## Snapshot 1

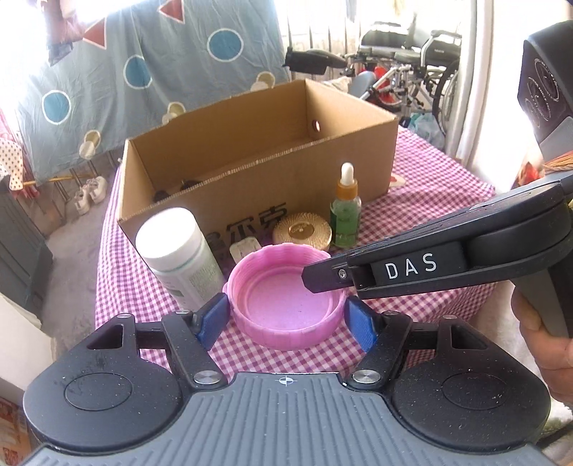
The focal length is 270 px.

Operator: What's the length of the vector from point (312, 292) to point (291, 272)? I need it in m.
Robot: 0.020
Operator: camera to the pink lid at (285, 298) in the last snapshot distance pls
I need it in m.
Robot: 0.156
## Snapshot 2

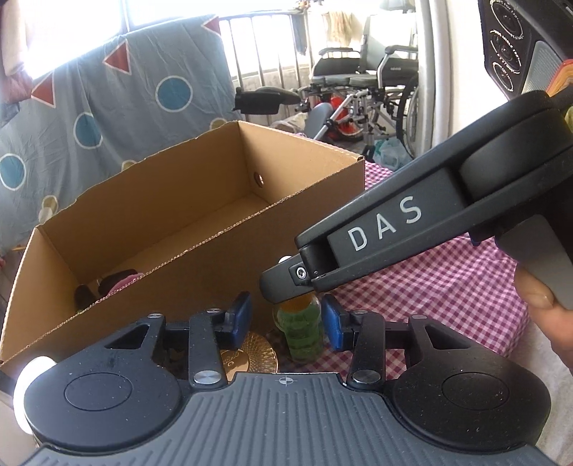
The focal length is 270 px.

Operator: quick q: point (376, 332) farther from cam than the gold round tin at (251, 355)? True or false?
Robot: false
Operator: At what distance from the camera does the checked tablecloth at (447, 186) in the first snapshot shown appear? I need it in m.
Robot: 0.347
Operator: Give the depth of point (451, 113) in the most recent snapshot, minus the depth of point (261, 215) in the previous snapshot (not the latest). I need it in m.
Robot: 0.619
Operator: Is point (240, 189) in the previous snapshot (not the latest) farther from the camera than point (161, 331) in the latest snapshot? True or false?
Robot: true
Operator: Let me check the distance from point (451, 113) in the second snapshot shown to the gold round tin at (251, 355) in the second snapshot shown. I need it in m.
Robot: 1.166
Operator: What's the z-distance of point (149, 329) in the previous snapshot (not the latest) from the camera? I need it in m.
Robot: 0.085
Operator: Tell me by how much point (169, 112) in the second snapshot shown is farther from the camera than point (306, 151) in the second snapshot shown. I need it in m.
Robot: 1.045
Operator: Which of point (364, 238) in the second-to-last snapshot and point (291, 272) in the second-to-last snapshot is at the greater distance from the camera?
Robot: point (364, 238) in the second-to-last snapshot
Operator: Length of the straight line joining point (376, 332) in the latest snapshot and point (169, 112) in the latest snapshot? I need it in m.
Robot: 1.555
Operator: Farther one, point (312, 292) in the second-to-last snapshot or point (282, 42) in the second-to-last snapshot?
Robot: point (282, 42) in the second-to-last snapshot
